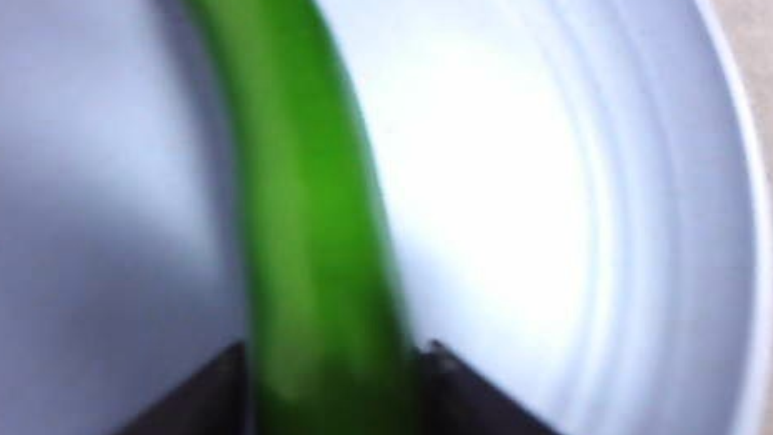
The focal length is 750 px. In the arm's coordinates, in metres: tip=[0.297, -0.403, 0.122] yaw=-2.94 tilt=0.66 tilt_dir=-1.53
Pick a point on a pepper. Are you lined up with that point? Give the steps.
Pepper: pixel (307, 230)
Spot straight below the gripper: (336, 367)
Gap right in the picture ≈ -0.006 m
Gap up in the picture ≈ 0.021 m
Picture right, in the arm's axes = (cos(yaw), sin(yaw)) = (cos(-2.94), sin(-2.94)) = (-0.980, -0.200)
Picture up, in the arm's axes = (-sin(yaw), cos(yaw)) = (0.200, -0.980)
Move = gap right × picture right + gap up × picture up = -0.006 × (-0.980, -0.200) + 0.021 × (0.200, -0.980) = (0.010, -0.019) m
Target = tip + move = (0.297, -0.403) + (0.010, -0.019) = (0.307, -0.422) m
Length of the move = √(0.010² + (-0.019)²) = 0.021 m
Lined up (within 0.02 m)? 0.021 ≥ 0.02, so no
